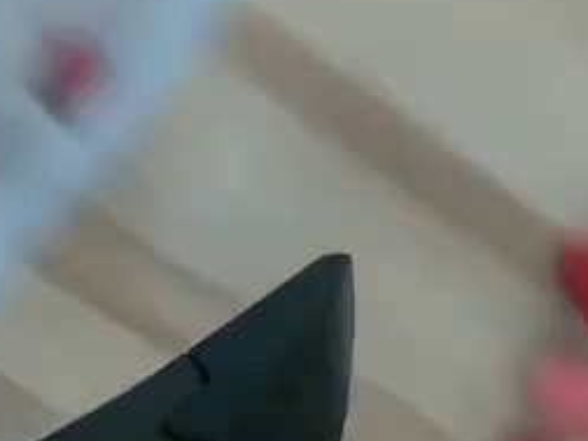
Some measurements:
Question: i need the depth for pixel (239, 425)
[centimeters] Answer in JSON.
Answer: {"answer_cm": 6.4}

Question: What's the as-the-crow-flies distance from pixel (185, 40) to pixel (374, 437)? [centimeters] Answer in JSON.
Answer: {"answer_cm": 13.3}

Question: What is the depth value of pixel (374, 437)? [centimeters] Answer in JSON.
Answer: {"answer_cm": 24.0}

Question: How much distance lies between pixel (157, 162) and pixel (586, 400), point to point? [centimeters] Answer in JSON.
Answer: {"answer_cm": 14.8}

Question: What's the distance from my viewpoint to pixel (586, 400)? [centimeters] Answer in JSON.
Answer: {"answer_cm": 22.5}

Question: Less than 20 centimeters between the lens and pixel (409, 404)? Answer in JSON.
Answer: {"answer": false}

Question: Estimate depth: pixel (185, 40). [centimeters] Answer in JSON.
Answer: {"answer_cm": 23.3}

